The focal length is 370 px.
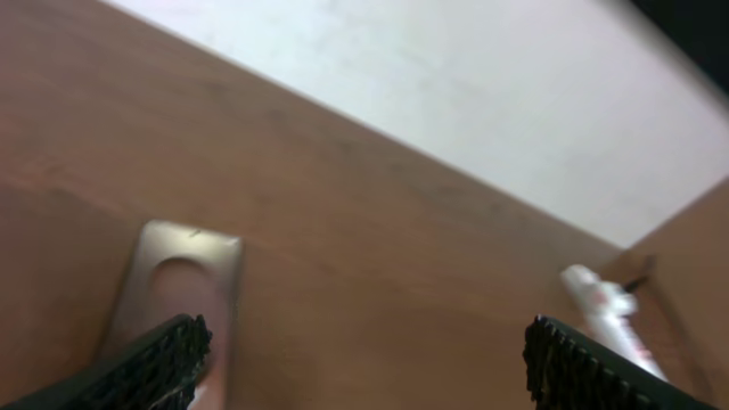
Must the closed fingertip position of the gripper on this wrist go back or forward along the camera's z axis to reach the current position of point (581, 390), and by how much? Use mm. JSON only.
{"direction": "back", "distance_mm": 20}

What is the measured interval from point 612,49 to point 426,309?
557 mm

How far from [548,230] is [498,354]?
1.497 ft

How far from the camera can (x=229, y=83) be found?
510 mm

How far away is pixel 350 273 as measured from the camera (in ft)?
1.250

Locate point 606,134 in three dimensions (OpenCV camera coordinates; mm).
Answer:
(481, -142, 737)

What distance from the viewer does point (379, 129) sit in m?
0.669

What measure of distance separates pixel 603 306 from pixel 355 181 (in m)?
0.436

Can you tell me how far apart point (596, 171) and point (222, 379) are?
32.78 inches

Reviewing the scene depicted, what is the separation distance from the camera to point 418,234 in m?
0.503

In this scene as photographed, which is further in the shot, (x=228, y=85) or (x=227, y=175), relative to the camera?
(x=228, y=85)

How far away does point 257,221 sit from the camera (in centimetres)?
36.2

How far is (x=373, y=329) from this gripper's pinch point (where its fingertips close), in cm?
26.3

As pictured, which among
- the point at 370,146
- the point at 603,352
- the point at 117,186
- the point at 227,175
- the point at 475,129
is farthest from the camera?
the point at 475,129

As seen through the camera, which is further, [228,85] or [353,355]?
[228,85]

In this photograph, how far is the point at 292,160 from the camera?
18.32 inches

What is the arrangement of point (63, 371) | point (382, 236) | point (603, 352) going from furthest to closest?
point (382, 236) > point (63, 371) > point (603, 352)

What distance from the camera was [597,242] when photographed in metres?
0.928

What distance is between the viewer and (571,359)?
78 millimetres

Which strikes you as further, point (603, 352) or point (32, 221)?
point (32, 221)

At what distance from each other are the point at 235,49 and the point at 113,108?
23.9cm

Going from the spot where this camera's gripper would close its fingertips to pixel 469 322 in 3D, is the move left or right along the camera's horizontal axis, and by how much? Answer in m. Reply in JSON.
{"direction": "right", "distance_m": 0.120}

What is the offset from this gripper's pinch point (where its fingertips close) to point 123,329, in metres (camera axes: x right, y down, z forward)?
(-0.155, 0.046, 0.140)

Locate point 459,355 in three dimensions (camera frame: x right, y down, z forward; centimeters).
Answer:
(9.6, 15.6, 38.2)

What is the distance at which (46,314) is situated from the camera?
219 mm

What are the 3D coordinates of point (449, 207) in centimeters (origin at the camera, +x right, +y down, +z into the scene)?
(13.6, 0.4, 61.2)

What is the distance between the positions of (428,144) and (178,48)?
1.432 feet
